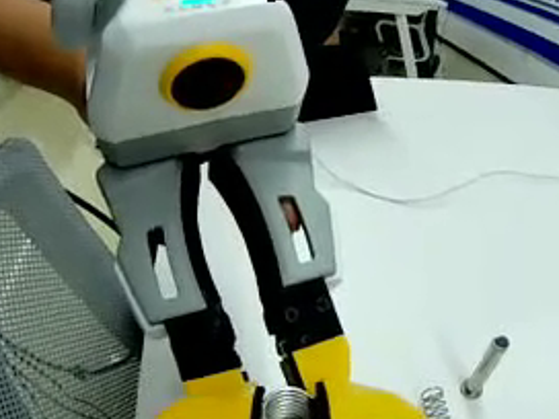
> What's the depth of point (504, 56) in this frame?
322.8 cm
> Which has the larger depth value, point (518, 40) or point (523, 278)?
point (518, 40)
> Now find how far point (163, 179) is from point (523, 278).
34.6 cm
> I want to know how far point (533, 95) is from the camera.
79.3 cm
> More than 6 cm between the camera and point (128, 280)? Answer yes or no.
yes
